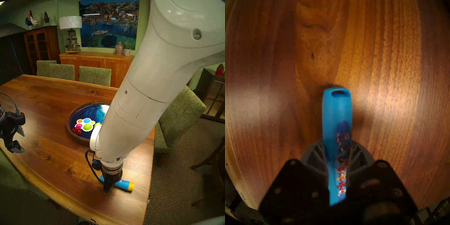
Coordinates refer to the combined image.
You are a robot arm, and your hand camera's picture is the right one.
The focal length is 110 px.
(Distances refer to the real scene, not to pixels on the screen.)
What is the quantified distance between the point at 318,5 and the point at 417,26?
100mm

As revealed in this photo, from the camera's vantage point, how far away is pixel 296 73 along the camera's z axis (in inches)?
4.03

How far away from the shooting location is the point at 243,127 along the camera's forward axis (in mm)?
116

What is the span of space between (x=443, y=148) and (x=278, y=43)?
23.7 centimetres

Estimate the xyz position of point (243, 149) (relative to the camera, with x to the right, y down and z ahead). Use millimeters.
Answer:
(-122, 48, 124)

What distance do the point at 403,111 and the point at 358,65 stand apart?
0.067 meters

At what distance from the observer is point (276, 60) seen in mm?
99

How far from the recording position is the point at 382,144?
122mm

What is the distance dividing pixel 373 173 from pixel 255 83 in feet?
0.438

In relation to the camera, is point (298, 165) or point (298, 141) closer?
point (298, 165)

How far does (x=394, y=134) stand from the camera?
0.119m

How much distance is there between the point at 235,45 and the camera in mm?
92

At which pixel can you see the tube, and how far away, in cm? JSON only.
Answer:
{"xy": [337, 113], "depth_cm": 8.4}

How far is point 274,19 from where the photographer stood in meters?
0.088

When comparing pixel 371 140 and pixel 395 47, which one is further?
pixel 371 140

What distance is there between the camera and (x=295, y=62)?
100 mm

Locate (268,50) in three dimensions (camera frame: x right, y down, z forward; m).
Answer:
(-0.068, -0.060, 0.096)

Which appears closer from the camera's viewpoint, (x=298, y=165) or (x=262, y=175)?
(x=298, y=165)
